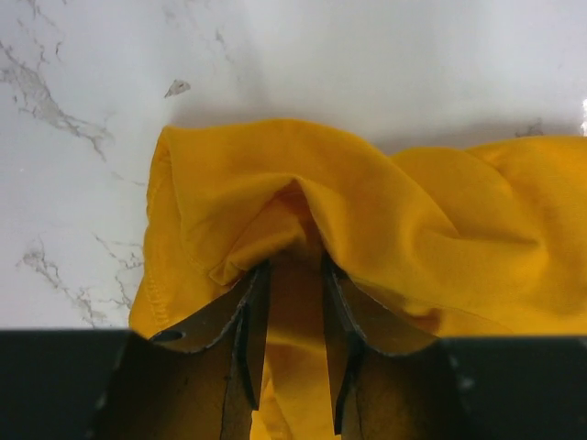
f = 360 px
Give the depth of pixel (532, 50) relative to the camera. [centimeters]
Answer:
14
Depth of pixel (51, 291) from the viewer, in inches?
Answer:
7
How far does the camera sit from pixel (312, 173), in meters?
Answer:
0.14
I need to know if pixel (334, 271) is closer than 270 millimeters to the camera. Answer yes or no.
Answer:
Yes
